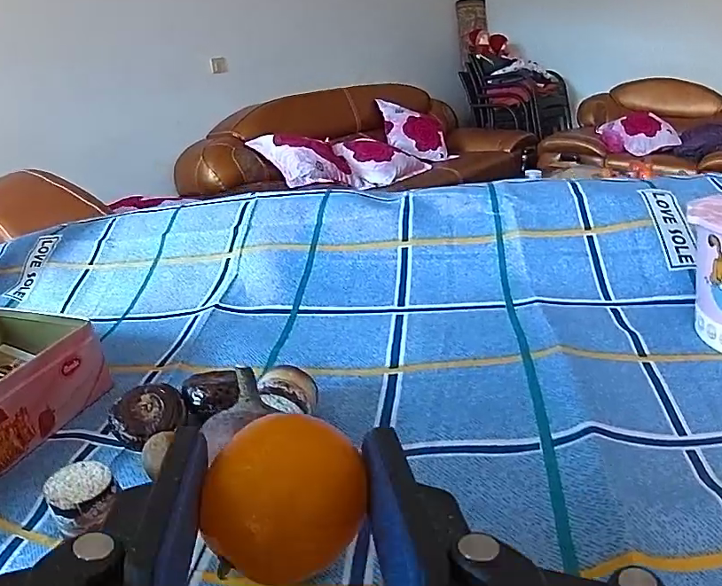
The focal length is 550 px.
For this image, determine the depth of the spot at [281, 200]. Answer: About 51 centimetres.
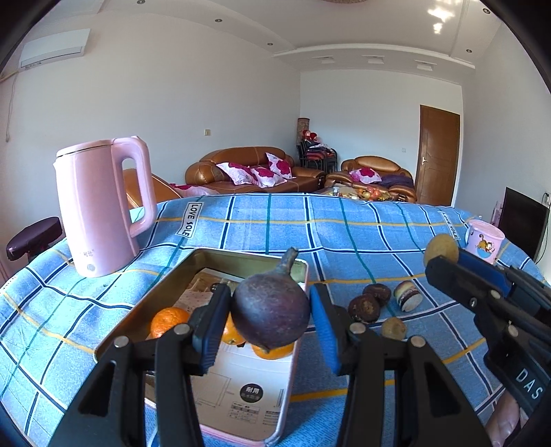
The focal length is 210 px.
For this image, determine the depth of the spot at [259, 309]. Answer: About 10 centimetres.
